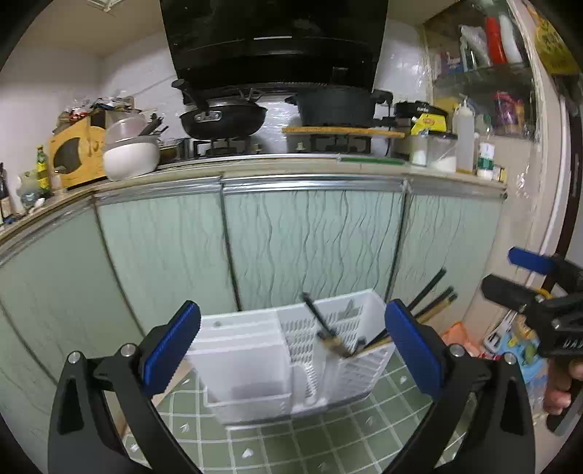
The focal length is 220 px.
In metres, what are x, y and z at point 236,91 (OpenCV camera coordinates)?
(-0.194, -0.534, 0.651)

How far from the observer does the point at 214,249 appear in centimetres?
56.1

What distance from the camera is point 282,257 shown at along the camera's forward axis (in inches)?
22.60

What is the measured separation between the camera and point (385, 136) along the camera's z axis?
628mm

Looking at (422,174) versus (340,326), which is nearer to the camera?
(340,326)

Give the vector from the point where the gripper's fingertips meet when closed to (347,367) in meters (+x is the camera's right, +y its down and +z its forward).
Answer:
(0.063, 0.106, 0.088)

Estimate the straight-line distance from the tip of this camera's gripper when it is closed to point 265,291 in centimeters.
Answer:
50.2

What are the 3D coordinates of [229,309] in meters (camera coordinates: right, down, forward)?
(-0.189, 0.205, 0.645)

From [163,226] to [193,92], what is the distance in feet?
1.19

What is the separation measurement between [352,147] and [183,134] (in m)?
0.81

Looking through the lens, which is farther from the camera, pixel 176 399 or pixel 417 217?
pixel 417 217

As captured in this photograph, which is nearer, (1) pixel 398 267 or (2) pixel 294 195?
(2) pixel 294 195

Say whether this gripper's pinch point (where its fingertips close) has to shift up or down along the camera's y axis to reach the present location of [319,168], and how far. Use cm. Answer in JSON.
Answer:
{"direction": "up", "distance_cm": 19.9}

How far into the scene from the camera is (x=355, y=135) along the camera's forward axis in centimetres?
72.1

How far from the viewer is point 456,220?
0.52 m

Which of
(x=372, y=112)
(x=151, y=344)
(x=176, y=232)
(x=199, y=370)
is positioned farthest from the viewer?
(x=372, y=112)

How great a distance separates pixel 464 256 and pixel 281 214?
1.957 ft

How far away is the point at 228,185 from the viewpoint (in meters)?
0.50

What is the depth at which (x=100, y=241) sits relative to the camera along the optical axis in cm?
53.2

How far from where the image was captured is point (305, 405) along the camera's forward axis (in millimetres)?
254

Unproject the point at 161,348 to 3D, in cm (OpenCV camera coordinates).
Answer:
(-5.0, 4.1, 6.9)

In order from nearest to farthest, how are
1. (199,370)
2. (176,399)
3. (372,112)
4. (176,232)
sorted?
(199,370), (176,399), (176,232), (372,112)

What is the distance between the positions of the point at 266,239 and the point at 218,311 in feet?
0.97

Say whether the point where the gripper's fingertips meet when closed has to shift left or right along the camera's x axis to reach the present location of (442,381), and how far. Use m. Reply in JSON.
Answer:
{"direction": "right", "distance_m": 0.052}

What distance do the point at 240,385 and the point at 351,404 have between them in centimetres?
19.5

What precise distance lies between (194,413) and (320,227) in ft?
1.57

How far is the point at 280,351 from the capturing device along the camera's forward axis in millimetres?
209
